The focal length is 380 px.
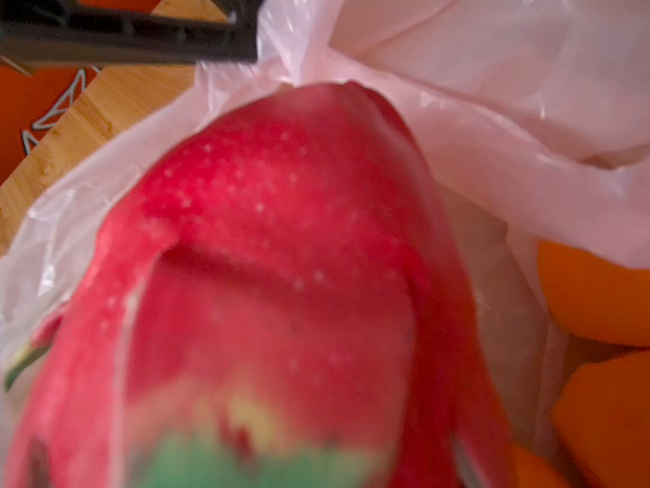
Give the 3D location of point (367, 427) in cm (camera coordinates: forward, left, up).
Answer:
(5.2, -0.5, -2.2)

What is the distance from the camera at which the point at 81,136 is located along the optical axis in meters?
0.444

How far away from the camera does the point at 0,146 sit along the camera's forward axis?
47.4 centimetres

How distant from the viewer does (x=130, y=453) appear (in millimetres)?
44

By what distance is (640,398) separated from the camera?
0.152 metres

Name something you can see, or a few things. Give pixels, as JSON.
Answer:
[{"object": "pink-red dragon fruit", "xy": [276, 262]}]

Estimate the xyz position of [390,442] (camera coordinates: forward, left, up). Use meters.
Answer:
(0.053, -0.008, -0.024)

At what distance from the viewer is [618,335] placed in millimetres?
153

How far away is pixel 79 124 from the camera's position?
0.459 metres

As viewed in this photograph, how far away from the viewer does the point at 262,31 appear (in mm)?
117

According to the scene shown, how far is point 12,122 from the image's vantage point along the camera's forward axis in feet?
1.550
